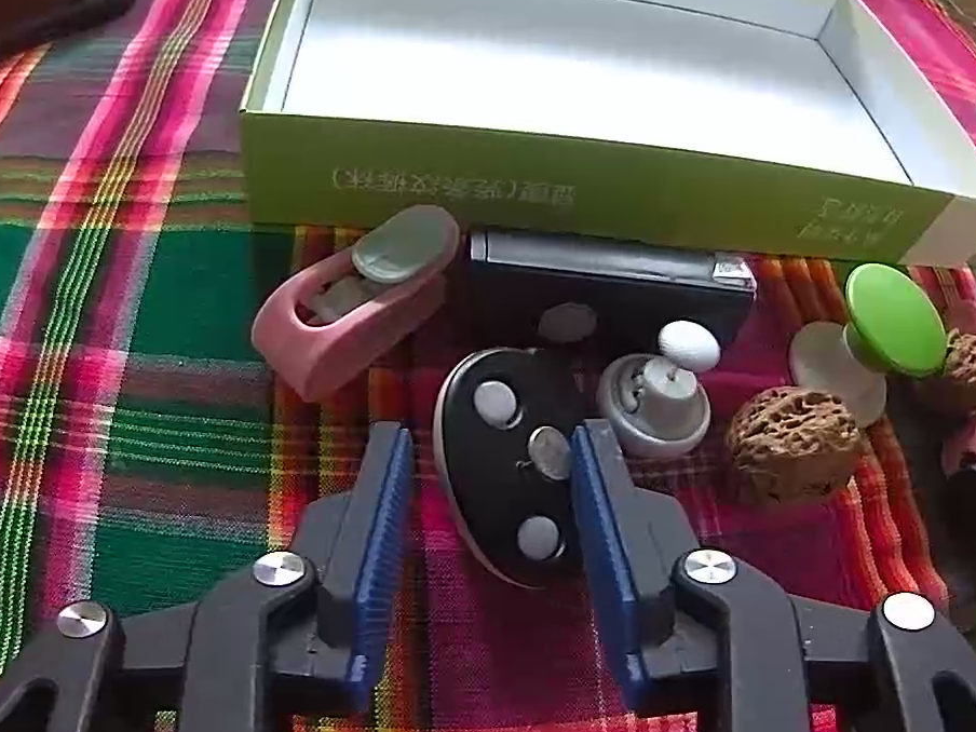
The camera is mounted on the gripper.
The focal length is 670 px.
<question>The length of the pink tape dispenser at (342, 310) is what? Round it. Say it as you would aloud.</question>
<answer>five centimetres</answer>
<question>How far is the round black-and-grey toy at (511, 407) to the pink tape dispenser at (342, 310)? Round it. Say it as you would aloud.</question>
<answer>four centimetres</answer>
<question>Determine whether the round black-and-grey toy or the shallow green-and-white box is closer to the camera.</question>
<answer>the round black-and-grey toy</answer>
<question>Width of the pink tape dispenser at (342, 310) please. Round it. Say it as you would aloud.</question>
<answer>two centimetres</answer>
